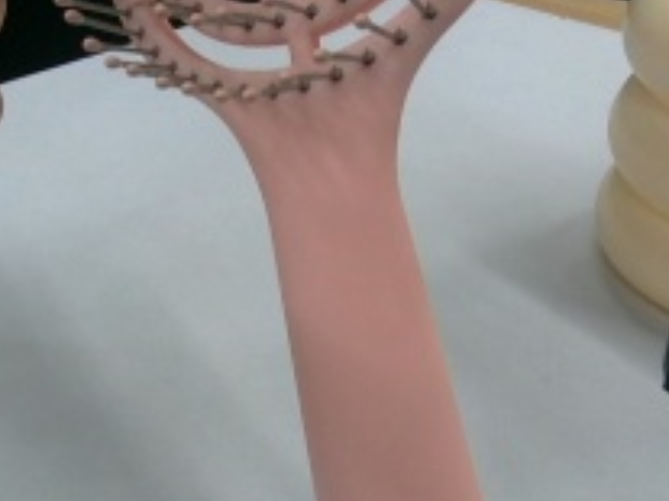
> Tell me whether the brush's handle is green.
No, it's pink.
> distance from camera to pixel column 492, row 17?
47.6 cm or so.
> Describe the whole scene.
A pink hairbrush with brown, ball-tipped bristles lies on a pale white-grey surface, with its handle running down to the bottom of the view. At the right is part of a cream-coloured object made of stacked rounded rings. A dark area shows in the upper left corner.
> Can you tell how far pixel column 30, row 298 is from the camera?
That's 27.0 cm.
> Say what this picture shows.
It shows a close view of a pink vented hairbrush on a pale surface, beside a cream-coloured object with rounded tiers.
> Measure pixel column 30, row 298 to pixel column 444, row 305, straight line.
They're about 16.0 cm apart.
